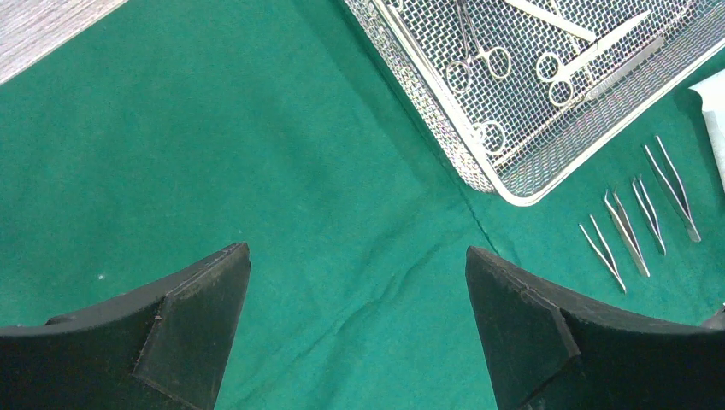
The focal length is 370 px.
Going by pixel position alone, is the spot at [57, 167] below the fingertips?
No.
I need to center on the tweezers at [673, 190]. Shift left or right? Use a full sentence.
Relative to the end effector, the tweezers at [673, 190] falls on the right.
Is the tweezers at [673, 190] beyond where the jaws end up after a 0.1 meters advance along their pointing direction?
Yes
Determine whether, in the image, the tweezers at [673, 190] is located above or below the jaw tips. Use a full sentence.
The tweezers at [673, 190] appears above the jaw tips in the image.
